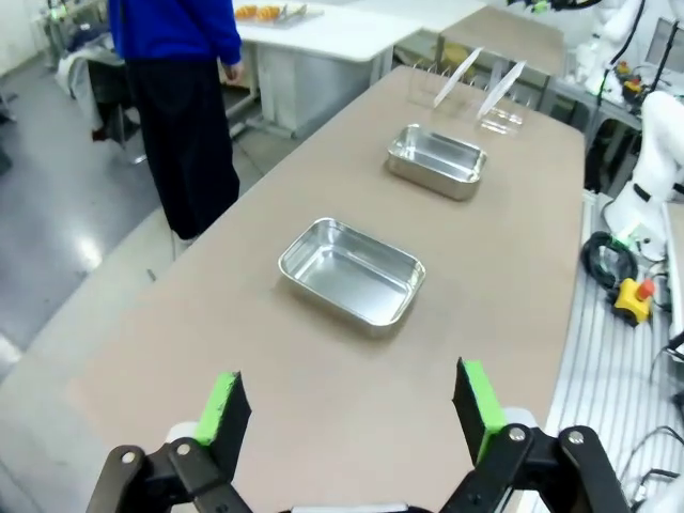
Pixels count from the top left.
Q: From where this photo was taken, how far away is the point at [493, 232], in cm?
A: 66.1 centimeters.
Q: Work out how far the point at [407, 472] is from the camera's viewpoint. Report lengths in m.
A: 0.408 meters.
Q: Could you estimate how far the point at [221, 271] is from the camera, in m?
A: 0.582 meters.
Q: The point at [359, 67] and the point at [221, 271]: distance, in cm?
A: 226.4 centimeters.
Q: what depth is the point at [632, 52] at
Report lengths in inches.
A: 55.8 inches.
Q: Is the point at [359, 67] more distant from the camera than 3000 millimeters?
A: No.
